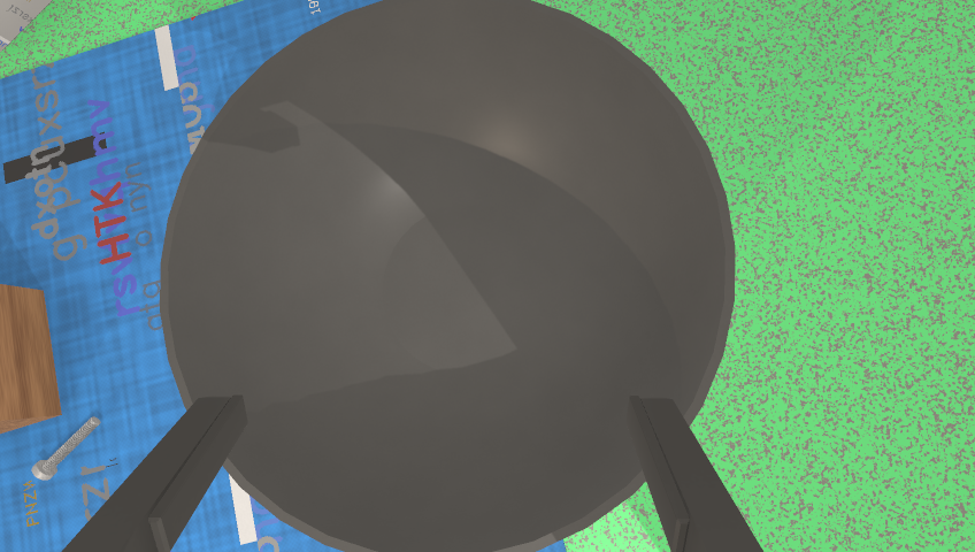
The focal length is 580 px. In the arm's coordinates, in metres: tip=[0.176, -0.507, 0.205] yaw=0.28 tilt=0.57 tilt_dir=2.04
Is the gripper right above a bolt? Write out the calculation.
Bolt: pixel (51, 465)
Spot straight below the gripper: (500, 386)
Offset right in the image ≈ -0.211 m
Offset up in the image ≈ -0.036 m
Image right, in the arm's axes = (cos(yaw), sin(yaw)) = (cos(0.28), sin(0.28)) = (0.961, 0.276)
Image up, in the arm's axes = (-sin(yaw), cos(yaw)) = (-0.276, 0.961)
Move = offset right × image right + offset up × image up = -0.211 × (0.961, 0.276) + (-0.036) × (-0.276, 0.961) = (-0.193, -0.093) m
Goal = tip + move = (0.176, -0.507) + (-0.193, -0.093) = (-0.017, -0.600) m
Length of the move = √((-0.193)² + (-0.093)²) = 0.214 m
Lined up (within 0.02 m)? 0.214 ≥ 0.02, so no
